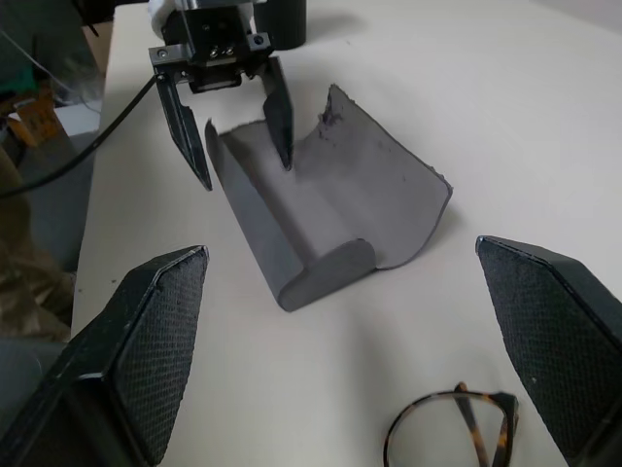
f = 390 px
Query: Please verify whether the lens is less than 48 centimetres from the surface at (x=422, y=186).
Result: yes
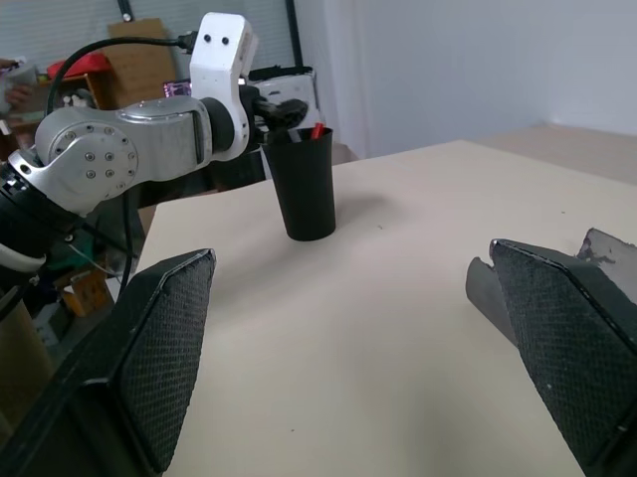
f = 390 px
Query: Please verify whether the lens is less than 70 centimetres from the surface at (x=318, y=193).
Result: yes
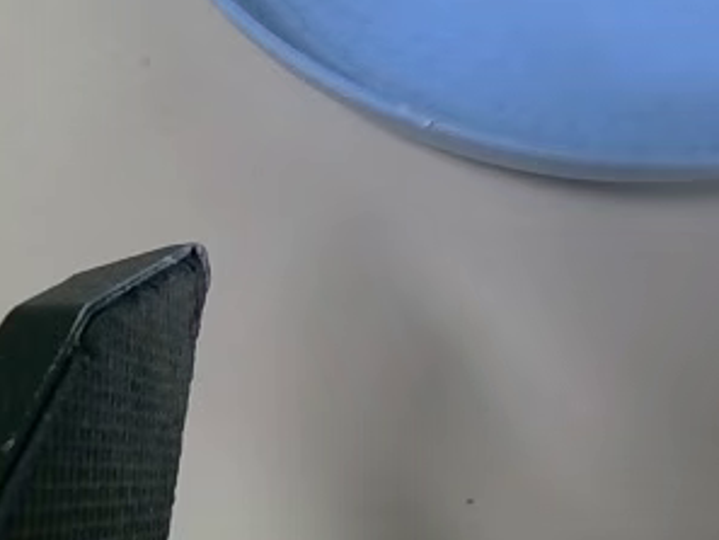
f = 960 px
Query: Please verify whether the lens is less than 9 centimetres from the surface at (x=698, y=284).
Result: no
